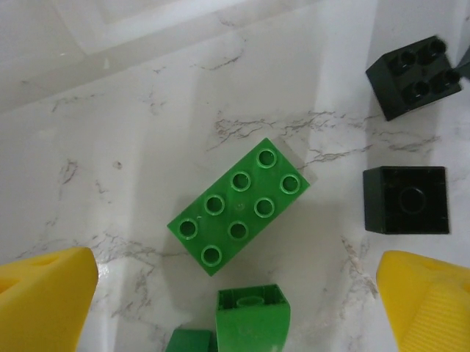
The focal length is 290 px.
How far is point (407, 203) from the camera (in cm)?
13.2
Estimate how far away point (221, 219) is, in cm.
13.1
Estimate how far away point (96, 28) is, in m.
0.124
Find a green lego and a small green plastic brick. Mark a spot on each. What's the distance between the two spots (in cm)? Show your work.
Green lego: at (185, 340), depth ≈ 13.4 cm
Small green plastic brick: at (257, 190), depth ≈ 13.2 cm
Offset in the image plane ≈ 7.8 cm
Depth offset = 13.4 − 13.2 = 0.2 cm
Distance = √(offset in the image plane² + depth offset²) = √(7.8² + 0.2²) = 7.8 cm
